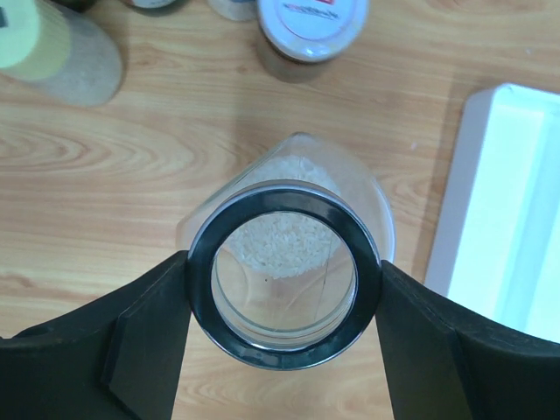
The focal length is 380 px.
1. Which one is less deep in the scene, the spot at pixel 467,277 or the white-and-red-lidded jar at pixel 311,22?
the white-and-red-lidded jar at pixel 311,22
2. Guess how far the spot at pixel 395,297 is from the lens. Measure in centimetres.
10.4 centimeters
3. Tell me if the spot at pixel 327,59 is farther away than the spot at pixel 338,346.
yes
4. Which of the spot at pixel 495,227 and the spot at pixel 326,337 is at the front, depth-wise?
the spot at pixel 326,337
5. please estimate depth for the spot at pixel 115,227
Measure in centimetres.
31.1 centimeters
